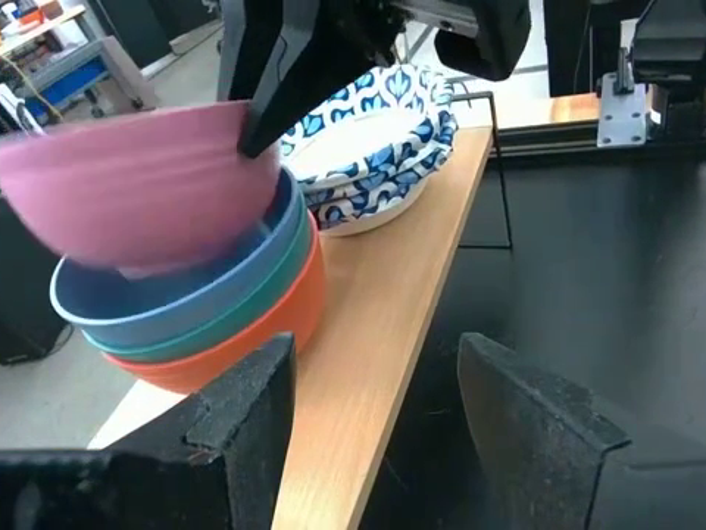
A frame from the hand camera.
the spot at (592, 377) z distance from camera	0.394 meters
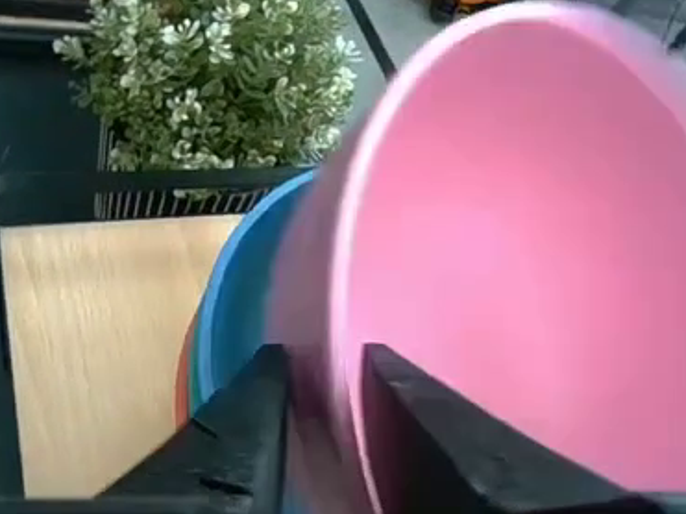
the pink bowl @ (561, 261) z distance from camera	0.176 meters
